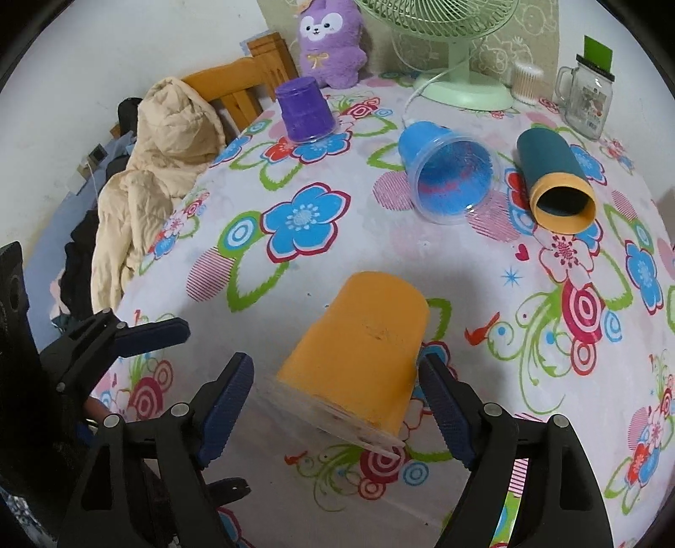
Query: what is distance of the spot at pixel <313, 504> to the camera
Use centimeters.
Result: 12.4 cm
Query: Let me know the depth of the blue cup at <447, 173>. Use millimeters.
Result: 207 mm
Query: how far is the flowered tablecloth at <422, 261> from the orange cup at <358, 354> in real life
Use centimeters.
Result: 11.1 cm
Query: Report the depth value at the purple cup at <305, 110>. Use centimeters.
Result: 25.6 cm
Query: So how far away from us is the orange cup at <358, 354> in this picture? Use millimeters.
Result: 102 mm
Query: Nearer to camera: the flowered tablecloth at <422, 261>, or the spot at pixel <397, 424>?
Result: the spot at pixel <397, 424>
